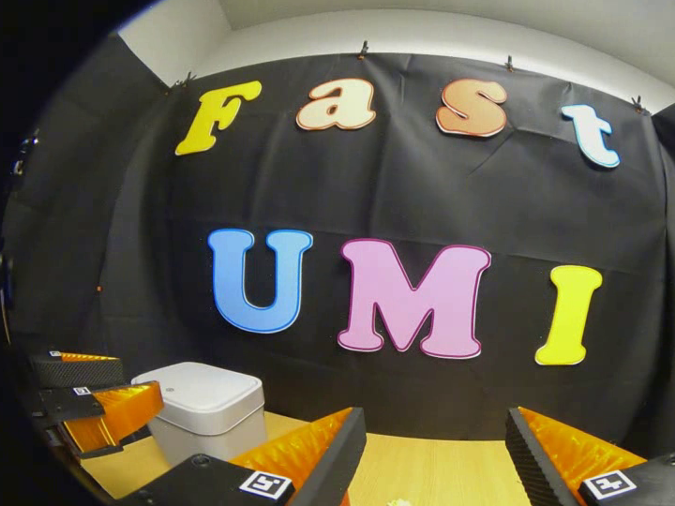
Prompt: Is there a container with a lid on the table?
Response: Yes, there is.

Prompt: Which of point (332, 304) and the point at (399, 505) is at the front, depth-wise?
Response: the point at (399, 505)

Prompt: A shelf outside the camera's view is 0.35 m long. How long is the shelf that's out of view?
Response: 0.35 m

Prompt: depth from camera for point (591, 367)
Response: approx. 51.8cm

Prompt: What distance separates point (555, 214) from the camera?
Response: approx. 61.8cm

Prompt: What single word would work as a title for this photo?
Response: Letters

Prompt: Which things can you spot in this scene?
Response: Colourful cut-out letters on a black cloth, a white lidded container, a wooden table, and orange and black grippers with square markers.

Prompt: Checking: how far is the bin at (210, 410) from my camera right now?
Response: approx. 35.7cm

